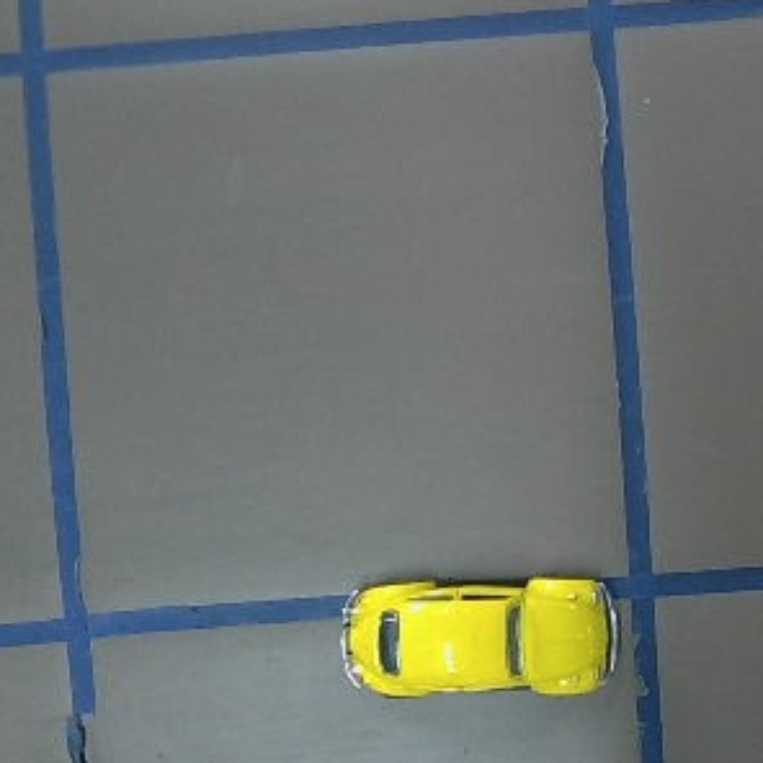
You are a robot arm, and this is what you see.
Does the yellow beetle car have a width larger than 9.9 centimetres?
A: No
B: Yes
A
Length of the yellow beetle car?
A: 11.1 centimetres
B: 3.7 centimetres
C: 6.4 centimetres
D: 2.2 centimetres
A
